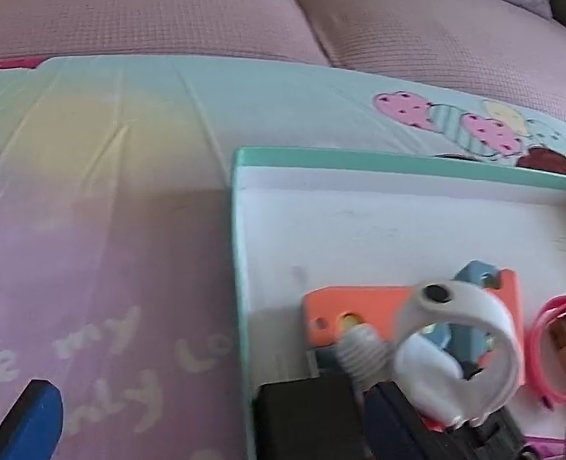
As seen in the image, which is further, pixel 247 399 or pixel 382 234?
pixel 382 234

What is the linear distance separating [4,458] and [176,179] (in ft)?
0.677

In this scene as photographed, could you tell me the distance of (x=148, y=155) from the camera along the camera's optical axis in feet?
0.879

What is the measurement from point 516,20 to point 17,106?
31.02 inches

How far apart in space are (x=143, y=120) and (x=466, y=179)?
21.9 centimetres

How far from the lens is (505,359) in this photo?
146 millimetres

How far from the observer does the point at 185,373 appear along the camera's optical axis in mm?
189

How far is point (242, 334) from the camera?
172 millimetres

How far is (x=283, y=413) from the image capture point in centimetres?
15.3

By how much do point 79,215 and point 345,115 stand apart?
0.676ft

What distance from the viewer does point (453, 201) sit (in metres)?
0.287

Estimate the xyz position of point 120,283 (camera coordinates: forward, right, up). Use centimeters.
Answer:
(21.0, -8.0, -2.6)

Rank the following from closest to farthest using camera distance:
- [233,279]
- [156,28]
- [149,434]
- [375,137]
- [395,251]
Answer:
1. [149,434]
2. [233,279]
3. [395,251]
4. [375,137]
5. [156,28]

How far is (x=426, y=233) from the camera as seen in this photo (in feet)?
0.868

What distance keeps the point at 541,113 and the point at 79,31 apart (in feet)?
1.634

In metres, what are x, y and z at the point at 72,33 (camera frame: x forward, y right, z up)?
(0.384, -0.201, 0.203)

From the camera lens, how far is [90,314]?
7.74 inches

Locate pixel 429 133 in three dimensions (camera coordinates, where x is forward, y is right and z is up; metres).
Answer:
(0.340, 0.117, 0.077)

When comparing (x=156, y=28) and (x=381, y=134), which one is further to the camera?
(x=156, y=28)

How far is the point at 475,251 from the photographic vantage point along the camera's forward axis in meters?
0.264

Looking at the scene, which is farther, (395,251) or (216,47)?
(216,47)

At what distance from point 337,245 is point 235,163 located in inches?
2.77

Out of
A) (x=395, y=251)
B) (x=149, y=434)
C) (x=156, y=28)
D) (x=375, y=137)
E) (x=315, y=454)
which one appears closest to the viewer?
(x=315, y=454)
